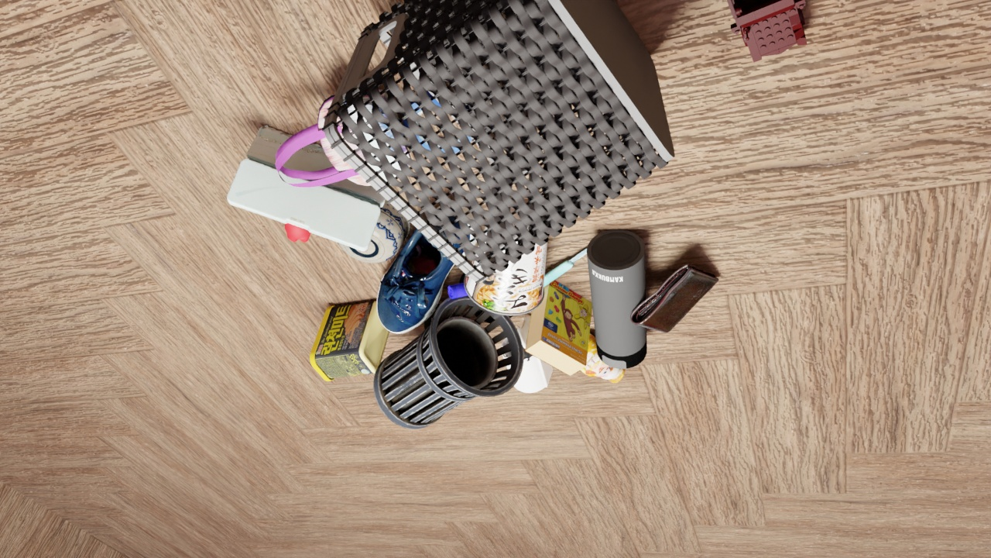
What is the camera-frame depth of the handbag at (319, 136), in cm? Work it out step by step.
Edges: (330, 96), (366, 185)
Physical size parallel to the image plane ≈ 12.5 cm
Size in the image = √((366 - 330)² + (185 - 96)²) = 96 px
Focal length ≈ 710 px
Distance = focal length · physical size / size in the image = 710 · 12.5 / 96 = 92.4 cm
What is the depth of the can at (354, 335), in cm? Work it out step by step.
Edges: (348, 302), (348, 376)
Physical size parallel to the image plane ≈ 13.1 cm
Size in the image = 376 - 302 = 74 px
Distance = focal length · physical size / size in the image = 710 · 13.1 / 74 = 125.7 cm
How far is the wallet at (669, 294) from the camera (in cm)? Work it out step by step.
Edges: (643, 327), (701, 270)
Physical size parallel to the image plane ≈ 11.9 cm
Size in the image = √((701 - 643)² + (327 - 270)²) = 81 px
Distance = focal length · physical size / size in the image = 710 · 11.9 / 81 = 104.3 cm
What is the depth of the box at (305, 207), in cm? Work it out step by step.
Edges: (239, 166), (380, 215)
Physical size parallel to the image plane ≈ 20.5 cm
Size in the image = √((380 - 239)² + (215 - 166)²) = 149 px
Distance = focal length · physical size / size in the image = 710 · 20.5 / 149 = 97.7 cm
